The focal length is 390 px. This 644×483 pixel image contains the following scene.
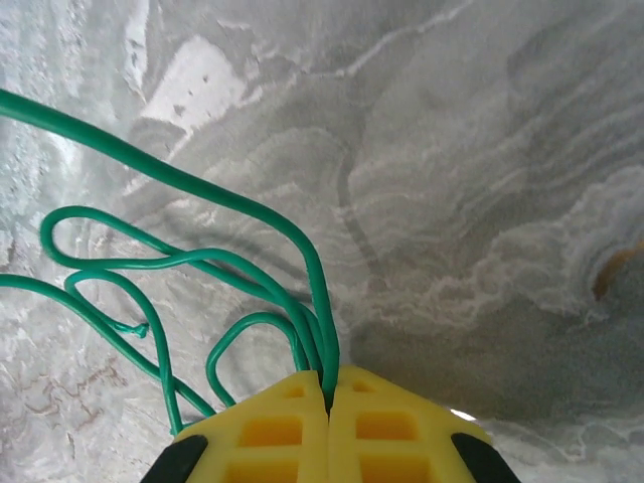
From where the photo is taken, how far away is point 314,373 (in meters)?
0.09

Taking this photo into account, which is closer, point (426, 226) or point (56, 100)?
point (426, 226)

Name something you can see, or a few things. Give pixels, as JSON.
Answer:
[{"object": "green cable", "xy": [318, 273]}]

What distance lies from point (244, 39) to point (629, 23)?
0.229 ft

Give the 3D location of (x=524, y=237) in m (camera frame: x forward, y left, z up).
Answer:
(0.070, -0.036, 0.001)

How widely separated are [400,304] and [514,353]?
24 millimetres

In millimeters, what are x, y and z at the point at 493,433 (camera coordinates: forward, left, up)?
(85, -37, -42)

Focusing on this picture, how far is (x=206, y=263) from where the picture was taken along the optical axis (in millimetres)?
115

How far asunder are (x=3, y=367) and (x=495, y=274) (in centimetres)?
30.7

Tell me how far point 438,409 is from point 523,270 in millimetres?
30

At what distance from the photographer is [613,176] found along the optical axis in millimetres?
61

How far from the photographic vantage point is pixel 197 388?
14.1 cm

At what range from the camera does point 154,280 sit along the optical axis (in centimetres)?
13.3

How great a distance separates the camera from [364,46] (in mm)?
74

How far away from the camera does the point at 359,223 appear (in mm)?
86

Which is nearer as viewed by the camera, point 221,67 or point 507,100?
point 507,100

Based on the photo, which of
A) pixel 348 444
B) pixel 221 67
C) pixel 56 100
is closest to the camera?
pixel 348 444

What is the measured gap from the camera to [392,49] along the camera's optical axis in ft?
0.23
